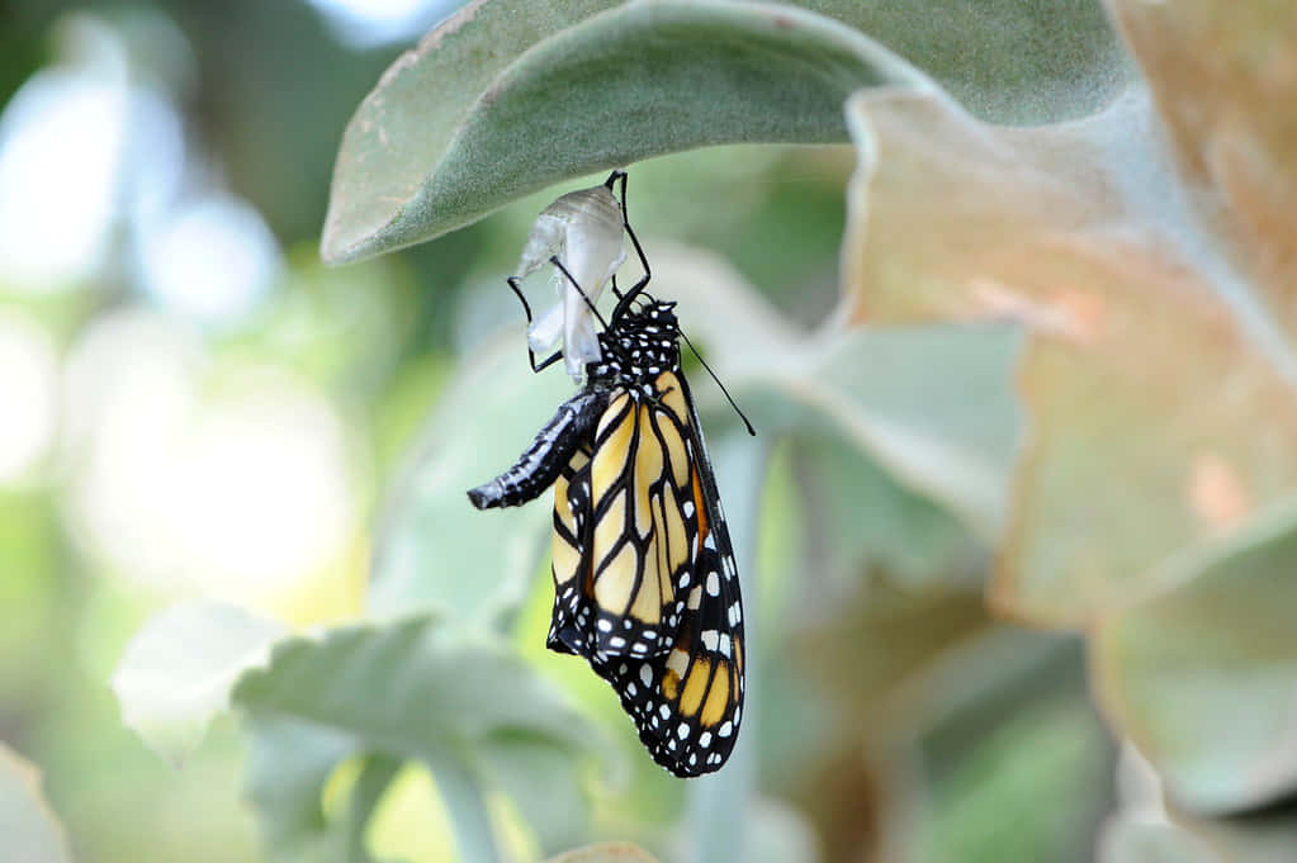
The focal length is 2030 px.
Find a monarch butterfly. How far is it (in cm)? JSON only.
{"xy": [639, 534], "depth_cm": 26.6}
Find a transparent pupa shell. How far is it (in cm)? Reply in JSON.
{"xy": [586, 265], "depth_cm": 24.8}
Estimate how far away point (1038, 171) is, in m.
0.216
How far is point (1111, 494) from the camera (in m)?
0.222
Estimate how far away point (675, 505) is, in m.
0.280
